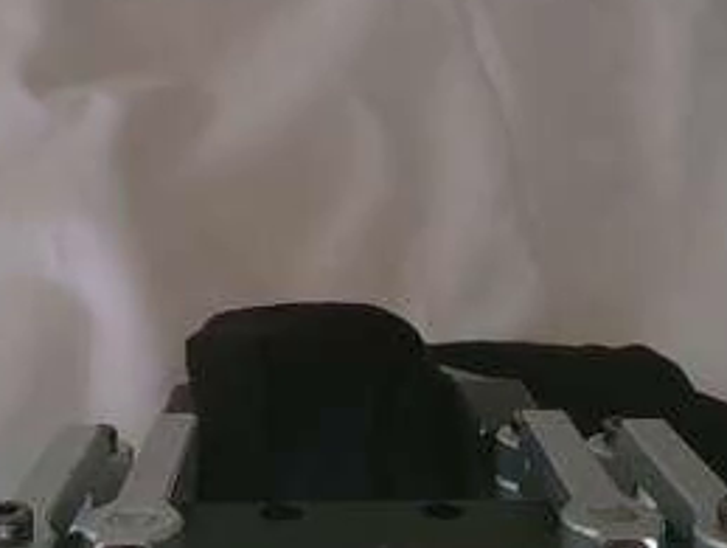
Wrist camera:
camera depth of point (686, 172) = 47.9 centimetres
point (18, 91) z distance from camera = 29.2 centimetres
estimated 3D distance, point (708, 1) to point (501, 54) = 26.0 centimetres
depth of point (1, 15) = 31.1 centimetres
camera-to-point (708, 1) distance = 65.6 centimetres
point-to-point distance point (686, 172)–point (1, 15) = 29.6 centimetres
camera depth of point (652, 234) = 42.7 centimetres
